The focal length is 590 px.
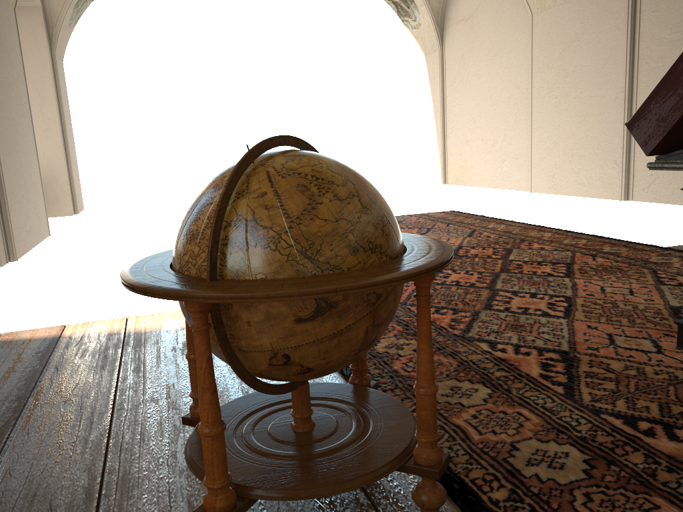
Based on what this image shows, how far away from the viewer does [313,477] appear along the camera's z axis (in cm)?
211

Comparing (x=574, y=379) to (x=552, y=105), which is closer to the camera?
(x=574, y=379)

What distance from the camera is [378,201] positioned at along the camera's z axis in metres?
2.16

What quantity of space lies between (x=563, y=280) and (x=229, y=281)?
4456mm

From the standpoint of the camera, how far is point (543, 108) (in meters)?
14.0

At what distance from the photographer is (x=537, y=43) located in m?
13.9

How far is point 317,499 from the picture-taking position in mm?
2381

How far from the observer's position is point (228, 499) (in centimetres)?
199

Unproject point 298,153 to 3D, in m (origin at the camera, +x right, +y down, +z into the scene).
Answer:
(-0.16, -0.42, 2.17)

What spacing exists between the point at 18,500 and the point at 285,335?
1.50 metres

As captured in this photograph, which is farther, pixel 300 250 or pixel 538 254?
pixel 538 254

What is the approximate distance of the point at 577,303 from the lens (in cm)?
485

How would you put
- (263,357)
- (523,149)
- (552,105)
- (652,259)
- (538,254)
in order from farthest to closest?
(523,149) > (552,105) > (538,254) > (652,259) > (263,357)

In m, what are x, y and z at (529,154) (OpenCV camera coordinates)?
(4.67, -2.83, 14.72)

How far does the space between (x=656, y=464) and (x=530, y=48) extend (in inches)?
536

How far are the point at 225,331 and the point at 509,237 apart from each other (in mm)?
6799

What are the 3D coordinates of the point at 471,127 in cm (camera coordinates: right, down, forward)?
(382, -412, 1740)

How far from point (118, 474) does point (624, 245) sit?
645 centimetres

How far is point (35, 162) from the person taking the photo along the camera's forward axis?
1115 centimetres

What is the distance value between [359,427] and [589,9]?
41.1 ft

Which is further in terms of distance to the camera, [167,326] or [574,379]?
[167,326]

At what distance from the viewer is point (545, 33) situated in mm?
13602

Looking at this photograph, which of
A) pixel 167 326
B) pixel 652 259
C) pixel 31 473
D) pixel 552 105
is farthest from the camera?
pixel 552 105
